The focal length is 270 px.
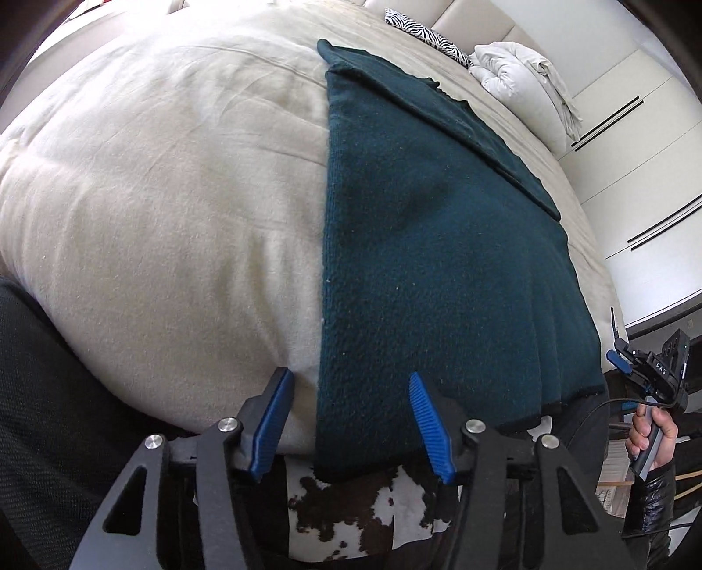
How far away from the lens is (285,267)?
115mm

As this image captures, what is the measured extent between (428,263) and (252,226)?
101 mm

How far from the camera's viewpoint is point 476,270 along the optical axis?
0.18m

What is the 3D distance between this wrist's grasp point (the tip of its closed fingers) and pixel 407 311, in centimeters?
4.3

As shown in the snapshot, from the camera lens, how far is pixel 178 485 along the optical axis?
0.182 feet

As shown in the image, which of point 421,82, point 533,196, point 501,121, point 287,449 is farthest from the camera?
point 501,121

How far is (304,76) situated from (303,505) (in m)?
0.34

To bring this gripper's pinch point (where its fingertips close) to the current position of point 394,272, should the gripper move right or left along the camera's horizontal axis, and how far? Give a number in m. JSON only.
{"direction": "right", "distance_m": 0.023}

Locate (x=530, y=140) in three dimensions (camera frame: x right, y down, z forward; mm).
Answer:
(683, -615, 705)

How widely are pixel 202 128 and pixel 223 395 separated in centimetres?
14.6

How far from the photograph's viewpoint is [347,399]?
0.11m

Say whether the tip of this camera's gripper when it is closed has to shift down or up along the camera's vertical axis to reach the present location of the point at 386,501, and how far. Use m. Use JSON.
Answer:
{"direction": "down", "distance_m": 0.108}

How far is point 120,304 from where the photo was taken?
7.6 cm

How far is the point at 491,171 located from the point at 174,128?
0.34 meters

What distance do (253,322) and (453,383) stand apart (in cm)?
10.8

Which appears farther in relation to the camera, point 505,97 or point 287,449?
point 505,97

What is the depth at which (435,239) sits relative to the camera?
16.6cm

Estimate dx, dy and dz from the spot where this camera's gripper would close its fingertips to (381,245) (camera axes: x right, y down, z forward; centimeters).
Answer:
(1.7, -6.6, 1.1)

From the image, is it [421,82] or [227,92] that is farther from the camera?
[421,82]

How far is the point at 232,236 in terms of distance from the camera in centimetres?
10.7

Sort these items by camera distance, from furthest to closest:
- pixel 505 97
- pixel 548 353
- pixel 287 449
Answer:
pixel 505 97 > pixel 548 353 > pixel 287 449

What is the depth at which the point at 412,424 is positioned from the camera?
0.385ft

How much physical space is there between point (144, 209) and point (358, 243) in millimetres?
107

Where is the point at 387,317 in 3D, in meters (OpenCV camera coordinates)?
(0.018, 0.007, 0.127)

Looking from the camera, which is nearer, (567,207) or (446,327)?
(446,327)

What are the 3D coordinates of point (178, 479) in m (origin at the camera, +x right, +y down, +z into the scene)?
(-0.054, 0.055, 0.057)

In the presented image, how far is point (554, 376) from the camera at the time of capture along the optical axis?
0.621ft
